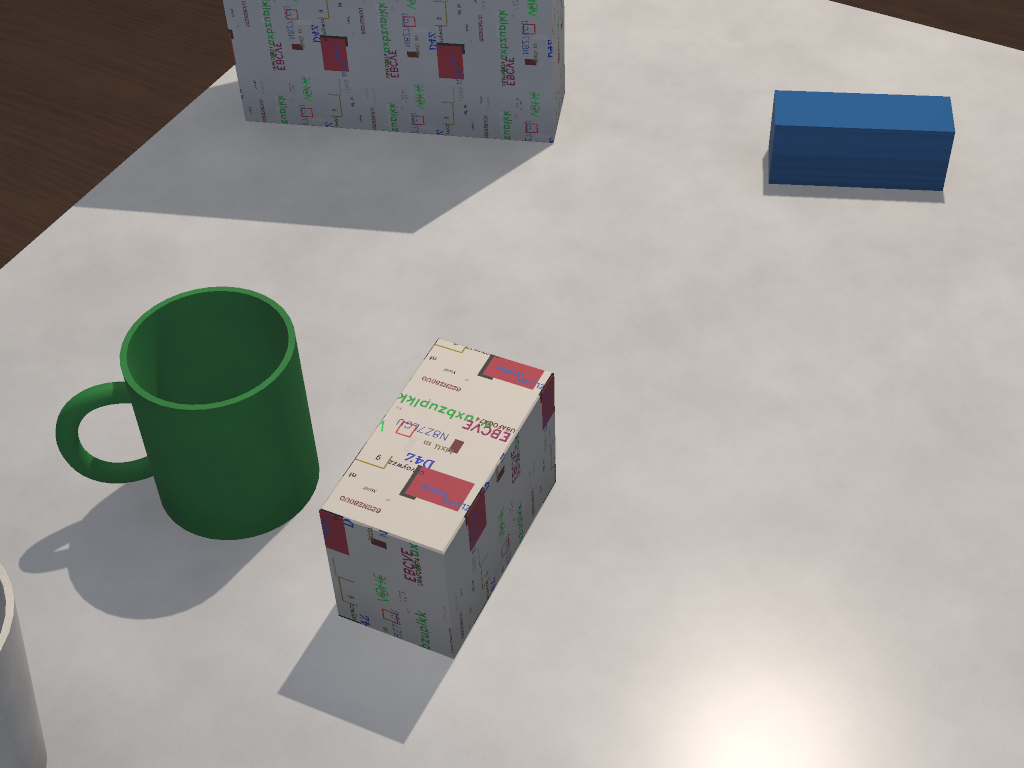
From this vantage point, how far off is the block near (860, 140)? Report lengths in centimeters. A rough figure will do. Answer in a sentence.
Answer:
It's 87 cm away.
Straight-line distance, pixel (509, 65) to the block near (860, 140)? Report lengths in centimeters. A rough figure will do. Tell me briefly.
Answer:
Just about 20 cm.
Can you tell how far pixel (17, 538) is from the camera? Report lengths in centimeters. A rough figure will do. Tell me briefly.
Answer:
Looks like 74 cm.
Can you tell how far the mug near (218, 446) is from the camera? Report lengths in centimeters. A rough figure will do. Answer in a sentence.
Answer:
Its depth is about 69 cm.
Judging by depth only, is the box near (441, 496) nearer to the viewer than pixel (277, 121)?
Answer:
Yes
Which is closer to where the photo was taken from, pixel (509, 65) or pixel (192, 498)? Answer in a sentence.
Answer:
It's pixel (192, 498).
